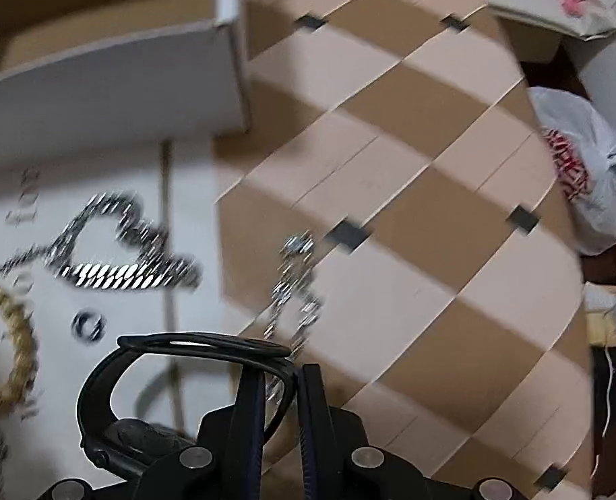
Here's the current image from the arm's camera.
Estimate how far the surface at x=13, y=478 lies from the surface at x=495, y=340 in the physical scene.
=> ~22.8 cm
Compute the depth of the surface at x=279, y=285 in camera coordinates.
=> ~16.4 cm
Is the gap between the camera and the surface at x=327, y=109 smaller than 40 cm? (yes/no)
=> Yes
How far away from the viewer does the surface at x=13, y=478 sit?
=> ~13.6 cm
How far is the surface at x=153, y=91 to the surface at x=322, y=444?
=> ~13.3 cm
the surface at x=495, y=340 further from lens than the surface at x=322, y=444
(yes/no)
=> Yes
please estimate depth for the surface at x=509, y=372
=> ~15.7 cm
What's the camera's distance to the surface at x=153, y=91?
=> ~14.2 cm
